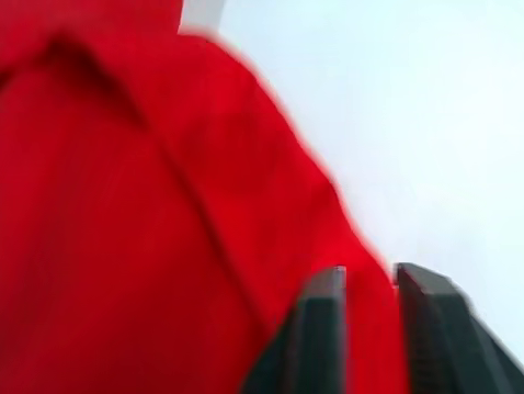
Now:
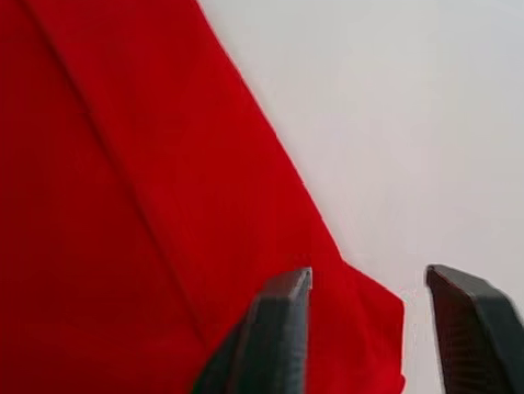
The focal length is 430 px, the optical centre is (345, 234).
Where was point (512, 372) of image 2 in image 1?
on the gripper
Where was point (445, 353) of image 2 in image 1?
on the gripper
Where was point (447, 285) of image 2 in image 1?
on the gripper
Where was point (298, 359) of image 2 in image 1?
on the gripper
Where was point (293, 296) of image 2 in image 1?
on the gripper
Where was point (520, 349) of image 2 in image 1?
on the gripper
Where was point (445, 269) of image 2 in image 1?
on the gripper
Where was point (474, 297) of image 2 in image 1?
on the gripper
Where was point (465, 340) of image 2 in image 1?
on the gripper
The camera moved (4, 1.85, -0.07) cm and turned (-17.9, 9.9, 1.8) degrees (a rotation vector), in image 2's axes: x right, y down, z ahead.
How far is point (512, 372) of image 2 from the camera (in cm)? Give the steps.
Same point in image 1: it moves with the camera, so can't triangulate
Depth: about 6.1 cm
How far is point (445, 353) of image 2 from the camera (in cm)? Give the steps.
Same point in image 1: it moves with the camera, so can't triangulate
Depth: about 8.9 cm
